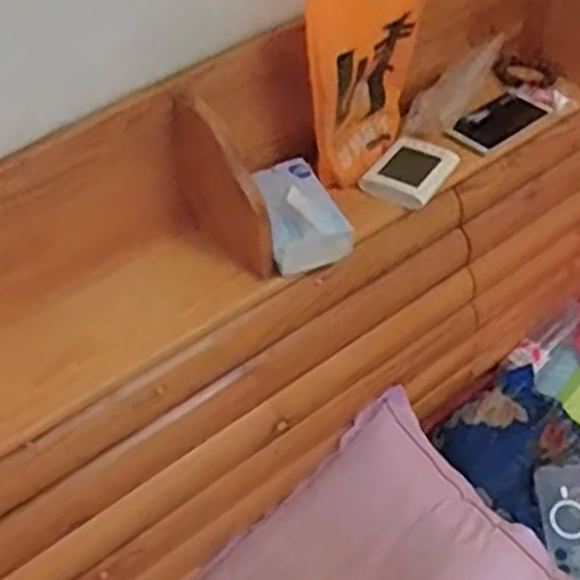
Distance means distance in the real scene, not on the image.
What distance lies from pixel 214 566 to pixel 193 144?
20.86 inches

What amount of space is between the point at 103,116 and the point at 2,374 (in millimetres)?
280

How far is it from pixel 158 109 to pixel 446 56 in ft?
1.590

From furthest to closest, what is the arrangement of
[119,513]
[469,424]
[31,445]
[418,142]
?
[469,424]
[418,142]
[119,513]
[31,445]

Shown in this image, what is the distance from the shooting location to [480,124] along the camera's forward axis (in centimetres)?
118.9

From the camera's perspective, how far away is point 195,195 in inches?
37.01

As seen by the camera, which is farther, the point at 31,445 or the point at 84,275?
the point at 84,275

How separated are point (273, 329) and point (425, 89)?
16.96 inches

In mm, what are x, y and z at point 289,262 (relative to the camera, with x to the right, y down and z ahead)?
(0, -30, 951)

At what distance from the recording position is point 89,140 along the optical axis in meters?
0.863

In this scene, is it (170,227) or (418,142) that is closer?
(170,227)

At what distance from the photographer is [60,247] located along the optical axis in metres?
0.886

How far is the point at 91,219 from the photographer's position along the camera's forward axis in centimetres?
89.4

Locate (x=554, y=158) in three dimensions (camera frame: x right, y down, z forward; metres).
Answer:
(0.387, -0.192, 1.207)

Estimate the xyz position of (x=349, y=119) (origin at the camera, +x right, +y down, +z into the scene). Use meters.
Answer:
(0.075, -0.213, 1.057)

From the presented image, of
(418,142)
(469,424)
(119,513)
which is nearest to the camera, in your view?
(119,513)

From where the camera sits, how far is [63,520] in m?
0.871

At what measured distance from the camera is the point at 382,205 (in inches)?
41.13

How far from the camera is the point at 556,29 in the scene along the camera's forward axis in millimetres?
1240

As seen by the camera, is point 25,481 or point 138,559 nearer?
point 25,481

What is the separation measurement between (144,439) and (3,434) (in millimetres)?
162

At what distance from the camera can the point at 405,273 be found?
1101 mm

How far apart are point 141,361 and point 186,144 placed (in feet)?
0.782
